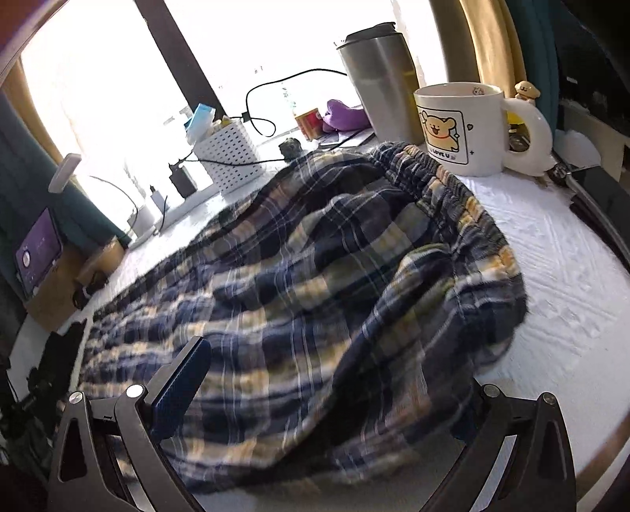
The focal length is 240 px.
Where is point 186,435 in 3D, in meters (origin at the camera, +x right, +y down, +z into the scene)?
(-0.074, 0.097, 0.104)

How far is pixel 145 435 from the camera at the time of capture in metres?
0.04

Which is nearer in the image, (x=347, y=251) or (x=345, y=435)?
(x=345, y=435)

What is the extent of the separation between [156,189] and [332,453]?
60.3 cm

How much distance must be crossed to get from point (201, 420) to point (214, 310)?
8.3 cm

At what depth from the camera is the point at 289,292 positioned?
0.14 m

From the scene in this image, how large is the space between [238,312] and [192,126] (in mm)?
366

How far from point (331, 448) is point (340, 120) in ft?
1.34

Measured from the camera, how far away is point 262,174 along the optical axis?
414mm

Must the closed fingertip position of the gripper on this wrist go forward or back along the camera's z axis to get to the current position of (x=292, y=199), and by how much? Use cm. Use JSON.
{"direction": "forward", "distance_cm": 3.3}

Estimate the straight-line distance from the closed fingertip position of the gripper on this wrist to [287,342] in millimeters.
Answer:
15

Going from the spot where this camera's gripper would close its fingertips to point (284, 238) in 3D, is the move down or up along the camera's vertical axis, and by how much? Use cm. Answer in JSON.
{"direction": "up", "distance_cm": 5.8}

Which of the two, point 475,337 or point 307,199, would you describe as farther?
point 307,199

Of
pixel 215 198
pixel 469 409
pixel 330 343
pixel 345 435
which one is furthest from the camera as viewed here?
pixel 215 198

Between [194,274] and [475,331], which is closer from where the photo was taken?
[475,331]

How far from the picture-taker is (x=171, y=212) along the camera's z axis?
1.518 feet

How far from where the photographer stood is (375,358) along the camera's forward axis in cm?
9.2

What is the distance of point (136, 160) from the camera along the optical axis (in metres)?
0.47

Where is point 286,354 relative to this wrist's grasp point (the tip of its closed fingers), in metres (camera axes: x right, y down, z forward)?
(-0.015, 0.008, -0.007)

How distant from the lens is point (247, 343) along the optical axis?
132mm

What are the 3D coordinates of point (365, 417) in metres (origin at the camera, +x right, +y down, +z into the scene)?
(0.022, 0.061, 0.086)

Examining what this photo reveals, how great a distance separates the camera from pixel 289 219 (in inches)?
6.46

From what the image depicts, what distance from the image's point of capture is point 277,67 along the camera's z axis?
1.304ft

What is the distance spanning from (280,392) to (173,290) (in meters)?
0.17

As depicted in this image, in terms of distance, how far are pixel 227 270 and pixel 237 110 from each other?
18.33 inches

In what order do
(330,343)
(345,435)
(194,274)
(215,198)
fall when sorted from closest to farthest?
(345,435) → (330,343) → (194,274) → (215,198)

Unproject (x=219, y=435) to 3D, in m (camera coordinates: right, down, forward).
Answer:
(-0.050, 0.089, 0.102)
